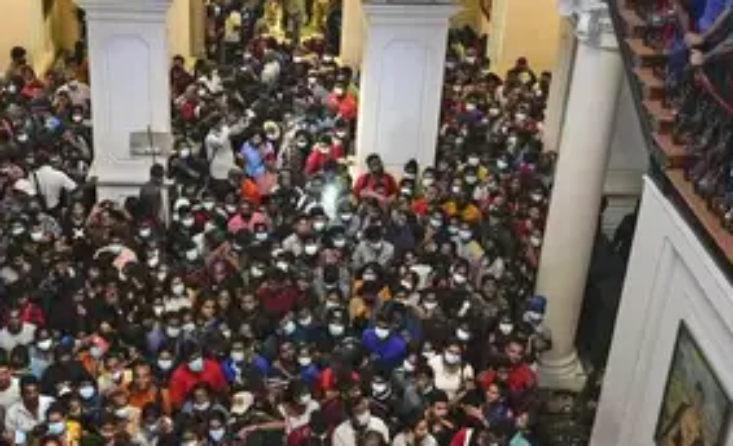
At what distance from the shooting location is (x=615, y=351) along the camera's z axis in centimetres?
876

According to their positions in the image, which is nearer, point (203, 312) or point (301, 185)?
point (203, 312)

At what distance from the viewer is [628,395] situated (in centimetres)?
854

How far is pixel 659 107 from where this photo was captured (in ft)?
25.7

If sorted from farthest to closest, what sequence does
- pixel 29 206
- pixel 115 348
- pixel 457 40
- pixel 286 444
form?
pixel 457 40, pixel 29 206, pixel 115 348, pixel 286 444

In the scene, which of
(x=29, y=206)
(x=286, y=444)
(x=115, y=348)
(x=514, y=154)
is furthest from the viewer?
(x=514, y=154)

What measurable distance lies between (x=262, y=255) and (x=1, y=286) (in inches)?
93.3

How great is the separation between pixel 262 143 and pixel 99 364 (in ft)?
14.9

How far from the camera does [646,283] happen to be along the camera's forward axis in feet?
26.7

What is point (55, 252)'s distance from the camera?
10.1m

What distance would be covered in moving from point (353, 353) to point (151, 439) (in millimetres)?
1687

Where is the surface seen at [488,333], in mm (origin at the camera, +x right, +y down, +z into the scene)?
(1040, 944, 9535)

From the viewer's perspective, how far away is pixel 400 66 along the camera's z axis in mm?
12826

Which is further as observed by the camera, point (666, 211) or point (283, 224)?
point (283, 224)

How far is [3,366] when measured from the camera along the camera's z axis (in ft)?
24.9

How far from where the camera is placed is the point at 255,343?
8.64m

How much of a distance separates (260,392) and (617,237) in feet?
17.0

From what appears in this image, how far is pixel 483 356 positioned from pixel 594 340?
236cm

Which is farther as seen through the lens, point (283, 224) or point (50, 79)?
point (50, 79)

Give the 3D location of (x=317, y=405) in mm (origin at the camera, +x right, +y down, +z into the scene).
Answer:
(-388, 1370, 8150)

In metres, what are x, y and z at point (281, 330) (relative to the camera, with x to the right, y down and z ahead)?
(-0.71, 0.87, 8.73)

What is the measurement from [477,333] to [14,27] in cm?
963

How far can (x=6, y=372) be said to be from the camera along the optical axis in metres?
7.52
